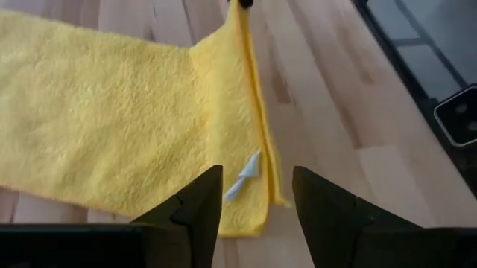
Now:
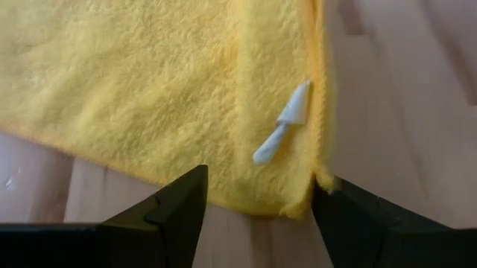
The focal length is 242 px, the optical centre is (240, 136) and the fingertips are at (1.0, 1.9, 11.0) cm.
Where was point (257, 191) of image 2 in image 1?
[225, 220]
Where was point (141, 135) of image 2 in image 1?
[141, 188]
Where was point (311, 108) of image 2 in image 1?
[262, 166]
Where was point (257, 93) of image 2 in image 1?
[224, 157]
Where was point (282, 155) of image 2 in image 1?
[241, 196]
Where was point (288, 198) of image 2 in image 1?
[247, 223]
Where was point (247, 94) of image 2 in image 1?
[217, 158]
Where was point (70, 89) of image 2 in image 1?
[81, 157]
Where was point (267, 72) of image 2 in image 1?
[231, 144]
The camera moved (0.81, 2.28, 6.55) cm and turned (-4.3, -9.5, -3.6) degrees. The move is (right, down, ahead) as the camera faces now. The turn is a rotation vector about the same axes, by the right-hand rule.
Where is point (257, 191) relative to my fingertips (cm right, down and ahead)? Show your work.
Match in image 1: (225, 220)
Lens distortion: small, but the point shifts too little to triangulate reliably
Depth by eye ≈ 11.2 cm
Right of the camera = (x - centre x) × depth / focal length = (257 - 240) × 11.2 / 242 = 0.8 cm
Down from the camera = (y - centre y) × depth / focal length = (191 - 136) × 11.2 / 242 = 2.5 cm
From the fingertips = (right, down, depth) - fingertips = (0.8, 2.5, 11.2) - (1.0, 1.9, 11.0) = (-0.2, 0.6, 0.2) cm
Between the fingers? yes
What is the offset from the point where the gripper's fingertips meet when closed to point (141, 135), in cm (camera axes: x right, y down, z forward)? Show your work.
Match in image 1: (141, 188)
Lens distortion: small
Corrected for the turn = (141, 188) rotated by (4.3, 9.5, 3.6) degrees = (184, 162)
Disparity in x = 184 - 141 = 43 px
Pixels from centre = 184 - 240 = -56 px
Depth = (focal length × move right - pixels from centre × move ahead) / disparity = (242 × 0.81 - (-56) × 6.55) / 43 = (196.02 - (-366.8)) / 43 = 562.82 / 43 = 13.1 cm
Right of the camera = (x - centre x) × depth / focal length = (141 - 240) × 13.1 / 242 = -5.4 cm
Down from the camera = (y - centre y) × depth / focal length = (135 - 136) × 13.1 / 242 = -0.1 cm
From the fingertips = (right, down, depth) - fingertips = (-5.4, -0.1, 13.1) - (1.0, 1.9, 11.0) = (-6.4, -2.0, 2.1) cm
Between the fingers? no
